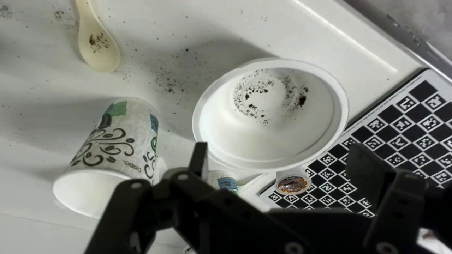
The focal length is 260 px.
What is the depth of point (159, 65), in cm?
27.0
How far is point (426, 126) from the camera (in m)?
0.314
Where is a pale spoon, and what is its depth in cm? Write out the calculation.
Position in the image: (99, 49)
Edges: (77, 45), (105, 29)
Size in pixels = sqrt((105 - 77)^2 + (45 - 29)^2) = 32 px
Physical size ≈ 3.2 cm
Depth = focal length * physical size / size in pixels = 260 * 3.2 / 32 = 26.0 cm
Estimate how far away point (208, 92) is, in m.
0.229
